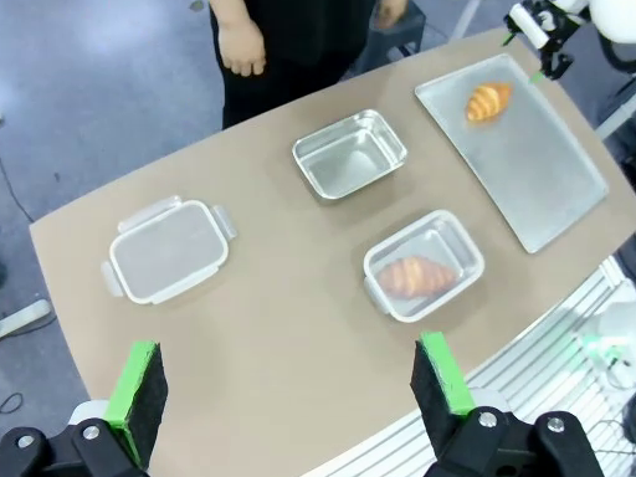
Question: If I'm looking through this camera, how far away is the spot at (128, 295), in inches? No need to be exact.
Answer: I'd say 27 inches.

Question: Can you tell how far the table near (266, 331) is from the camera, in inches? No need to be exact.
Answer: About 28 inches from the camera.

Question: From where this photo was taken, how far away is the spot at (0, 303), in inches? No need to be exact.
Answer: Depth: 59 inches.

Question: Figure out whether the spot at (138, 119) or the spot at (170, 430) is nearer the camera.
Answer: The spot at (170, 430) sits closer.

Question: What's nearer the camera in this picture, the spot at (18, 160) or the spot at (439, 277)?
Answer: Looks like the spot at (439, 277).

Question: Give me the range from the camera to the spot at (61, 31). [inches] No need to be exact.
Answer: I'd say 76 inches.

Question: Checking: how far is the spot at (18, 160) from the table near (266, 331), in inches? No need to be exact.
Answer: Roughly 65 inches.

Question: how far is it the spot at (138, 119) to the spot at (61, 31)
[inches] No need to be exact.
Answer: I get 32 inches.

